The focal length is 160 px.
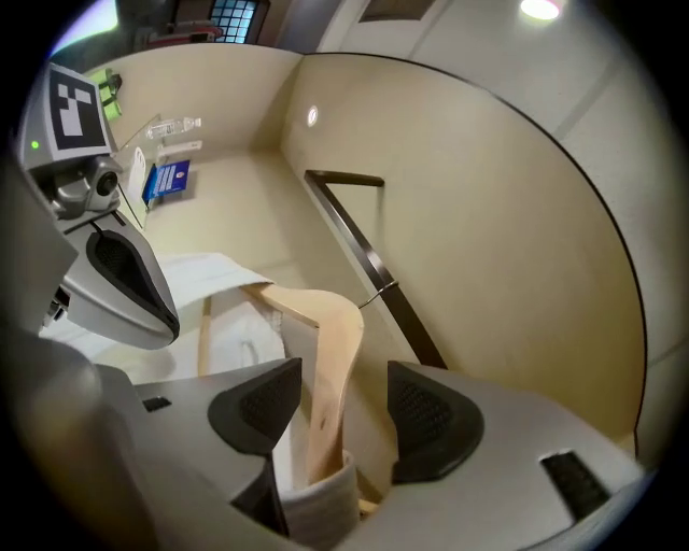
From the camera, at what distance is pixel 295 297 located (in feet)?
0.539

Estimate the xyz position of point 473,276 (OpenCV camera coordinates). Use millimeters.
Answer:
(248, -5, 271)

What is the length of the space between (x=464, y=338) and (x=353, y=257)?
403 mm

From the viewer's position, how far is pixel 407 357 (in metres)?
0.454

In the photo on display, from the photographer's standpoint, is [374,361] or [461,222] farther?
[374,361]

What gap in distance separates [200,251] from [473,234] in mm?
663

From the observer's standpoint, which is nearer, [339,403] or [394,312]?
[339,403]

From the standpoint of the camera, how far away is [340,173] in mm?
307

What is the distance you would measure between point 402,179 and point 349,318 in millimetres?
347

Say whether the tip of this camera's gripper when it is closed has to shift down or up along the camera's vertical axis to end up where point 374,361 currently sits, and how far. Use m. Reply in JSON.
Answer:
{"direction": "down", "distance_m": 0.179}

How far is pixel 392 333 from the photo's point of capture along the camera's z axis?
19.13 inches

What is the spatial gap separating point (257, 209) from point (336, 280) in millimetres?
389

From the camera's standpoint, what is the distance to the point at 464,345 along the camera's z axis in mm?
313

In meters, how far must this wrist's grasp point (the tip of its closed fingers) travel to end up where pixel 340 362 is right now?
0.017

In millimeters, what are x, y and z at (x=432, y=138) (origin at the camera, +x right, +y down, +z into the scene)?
(172, -281, 243)

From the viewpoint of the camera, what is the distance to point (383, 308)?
1.645 feet

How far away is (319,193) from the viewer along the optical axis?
0.249 meters

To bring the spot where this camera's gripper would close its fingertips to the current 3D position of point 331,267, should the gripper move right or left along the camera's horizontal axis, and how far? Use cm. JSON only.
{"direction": "left", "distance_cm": 4.1}

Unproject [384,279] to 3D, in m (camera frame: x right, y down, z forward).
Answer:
(0.047, 0.001, 0.195)

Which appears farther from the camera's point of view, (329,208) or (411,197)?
(411,197)

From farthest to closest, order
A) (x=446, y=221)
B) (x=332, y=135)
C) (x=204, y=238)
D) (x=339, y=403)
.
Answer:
(x=332, y=135), (x=204, y=238), (x=446, y=221), (x=339, y=403)

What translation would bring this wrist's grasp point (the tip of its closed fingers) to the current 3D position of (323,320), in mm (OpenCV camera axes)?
(-13, -15, 39)

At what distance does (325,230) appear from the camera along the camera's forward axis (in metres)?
0.602

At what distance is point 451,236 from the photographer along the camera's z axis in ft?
0.939

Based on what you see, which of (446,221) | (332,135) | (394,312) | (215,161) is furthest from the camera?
(215,161)

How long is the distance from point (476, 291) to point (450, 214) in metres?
0.159

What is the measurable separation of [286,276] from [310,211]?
1.041 ft
